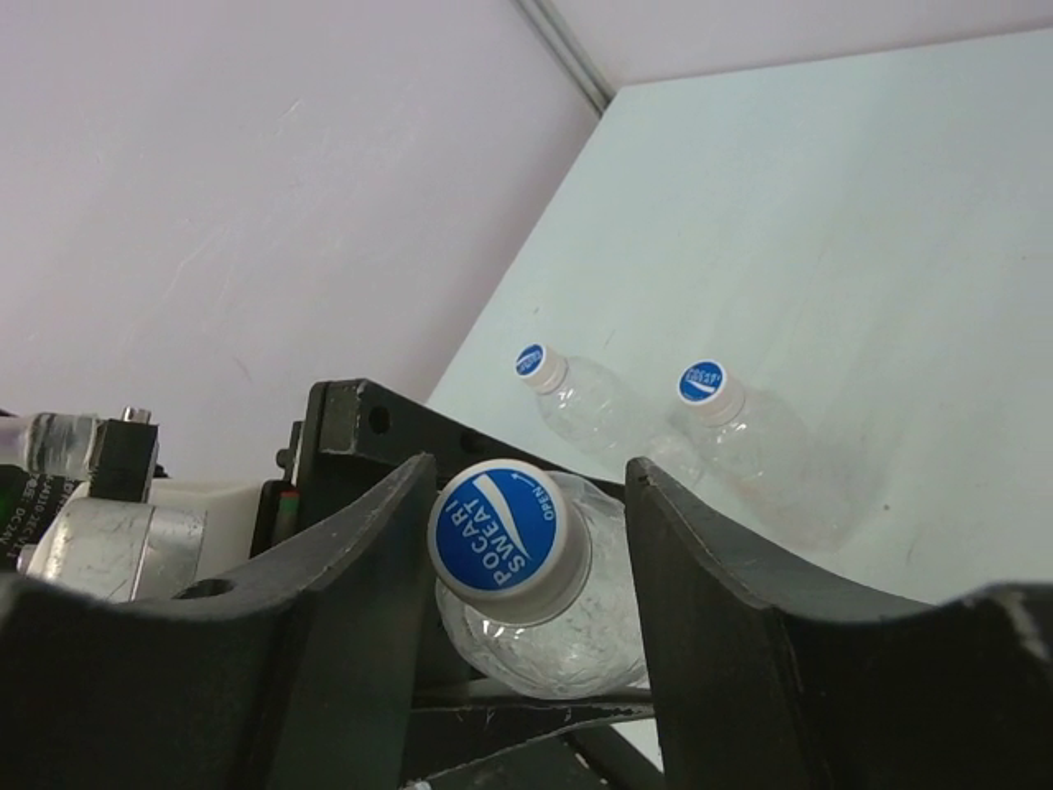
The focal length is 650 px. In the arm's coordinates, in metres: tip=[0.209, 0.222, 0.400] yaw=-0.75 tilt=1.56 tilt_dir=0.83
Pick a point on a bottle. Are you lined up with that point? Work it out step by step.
Bottle: at (586, 404)
Where the gripper would land, going straight down: (607, 525)
Gap right in the image ≈ -0.116 m
Gap up in the image ≈ 0.206 m
Image right, in the arm's axes = (cos(yaw), sin(yaw)) = (cos(-0.75), sin(-0.75)) = (0.732, -0.682)
Image up, in the arm's axes = (-sin(yaw), cos(yaw)) = (0.682, 0.732)
Move = gap right · image right + gap up · image up = -0.116 · (0.732, -0.682) + 0.206 · (0.682, 0.732) = (0.056, 0.230) m
Goal = tip + move = (0.209, 0.222) + (0.056, 0.230) = (0.265, 0.452) m
Length of the move = √(0.056² + 0.230²) = 0.237 m
Lined up (within 0.02 m)? 0.237 ≥ 0.02, so no
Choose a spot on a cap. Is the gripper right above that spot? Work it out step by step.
Cap: at (510, 547)
Where the gripper would land, going straight down: (607, 525)
Gap right in the image ≈ 0.005 m, after correcting for the viewing angle (in raw pixels, the point is left of the landing spot)
Gap up in the image ≈ -0.025 m
Image right, in the arm's axes = (cos(yaw), sin(yaw)) = (cos(-0.75), sin(-0.75)) = (0.732, -0.682)
Image up, in the arm's axes = (-sin(yaw), cos(yaw)) = (0.682, 0.732)
Move = gap right · image right + gap up · image up = 0.005 · (0.732, -0.682) + (-0.025) · (0.682, 0.732) = (-0.013, -0.022) m
Goal = tip + move = (0.209, 0.222) + (-0.013, -0.022) = (0.196, 0.200) m
Length of the move = √((-0.013)² + (-0.022)²) = 0.026 m
Lined up (within 0.02 m)? 0.026 ≥ 0.02, so no
